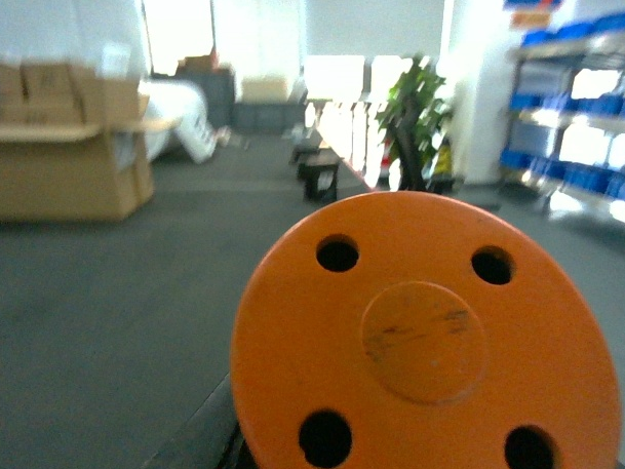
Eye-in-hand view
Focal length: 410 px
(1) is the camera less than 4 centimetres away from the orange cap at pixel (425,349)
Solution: no
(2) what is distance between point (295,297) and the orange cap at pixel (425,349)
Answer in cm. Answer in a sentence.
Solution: A string stretched from point (295,297) to the orange cap at pixel (425,349) would measure 2.3 centimetres.
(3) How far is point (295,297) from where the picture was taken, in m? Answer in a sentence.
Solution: Seen from the camera, point (295,297) lies at a depth of 0.071 metres.
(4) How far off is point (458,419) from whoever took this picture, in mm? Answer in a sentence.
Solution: Measured from the camera, point (458,419) is 61 millimetres away.
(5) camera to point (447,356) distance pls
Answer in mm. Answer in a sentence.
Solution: From the viewpoint of this photo, point (447,356) is 65 millimetres away.
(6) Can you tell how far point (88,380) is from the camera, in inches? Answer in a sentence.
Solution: Point (88,380) appears at a camera distance of 21.2 inches.
